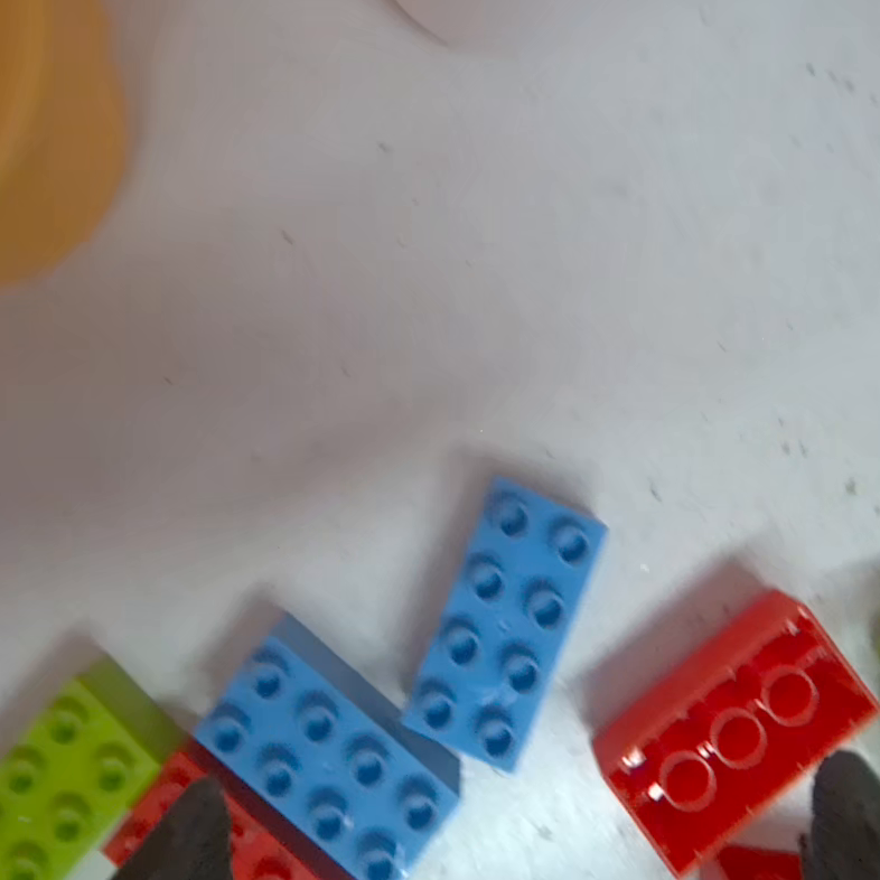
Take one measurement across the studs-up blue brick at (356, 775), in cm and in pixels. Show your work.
Physical size: about 6.1 cm
Edges: (239, 674), (430, 839)
Size in pixels = sqrt((430 - 239)^2 + (839 - 674)^2) = 252 px
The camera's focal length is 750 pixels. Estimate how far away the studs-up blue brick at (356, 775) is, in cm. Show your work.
Depth = focal length * physical size / size in pixels = 750 * 6.1 / 252 = 18.2 cm
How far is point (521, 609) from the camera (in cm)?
19.0
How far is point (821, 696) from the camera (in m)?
0.189
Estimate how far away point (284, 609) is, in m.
0.210
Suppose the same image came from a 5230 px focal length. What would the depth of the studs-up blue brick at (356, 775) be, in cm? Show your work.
Depth = focal length * physical size / size in pixels = 5230 * 6.1 / 252 = 126.6 cm
